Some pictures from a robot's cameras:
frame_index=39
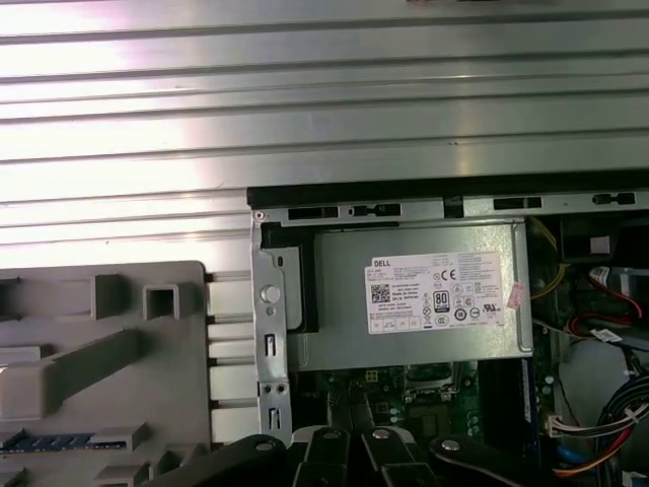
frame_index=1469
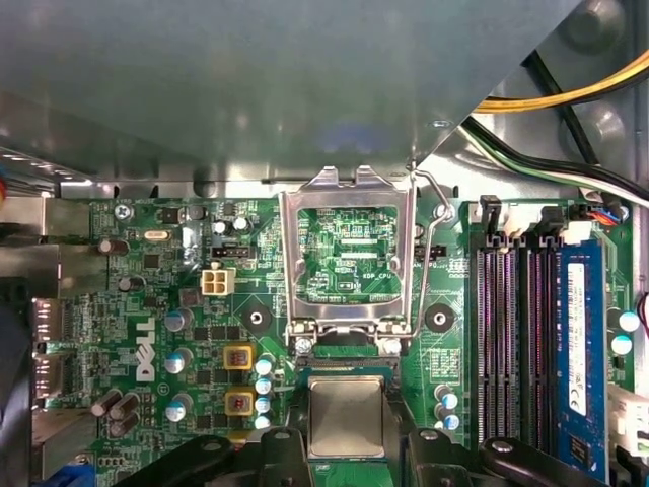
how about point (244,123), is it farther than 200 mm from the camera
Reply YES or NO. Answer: NO
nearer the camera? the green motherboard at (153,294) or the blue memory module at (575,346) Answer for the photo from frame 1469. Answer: The blue memory module
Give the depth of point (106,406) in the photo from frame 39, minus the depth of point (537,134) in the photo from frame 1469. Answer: 191 mm
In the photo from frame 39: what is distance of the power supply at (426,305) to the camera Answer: 224 mm
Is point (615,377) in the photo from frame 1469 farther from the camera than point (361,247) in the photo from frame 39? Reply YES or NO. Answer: NO
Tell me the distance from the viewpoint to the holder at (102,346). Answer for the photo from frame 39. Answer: 309 mm
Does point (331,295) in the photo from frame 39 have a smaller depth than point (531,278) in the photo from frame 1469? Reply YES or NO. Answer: NO
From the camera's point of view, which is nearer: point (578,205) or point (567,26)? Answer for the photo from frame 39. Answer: Point (578,205)
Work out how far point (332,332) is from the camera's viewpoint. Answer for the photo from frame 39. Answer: 222 mm
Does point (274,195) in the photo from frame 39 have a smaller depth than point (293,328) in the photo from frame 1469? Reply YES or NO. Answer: NO
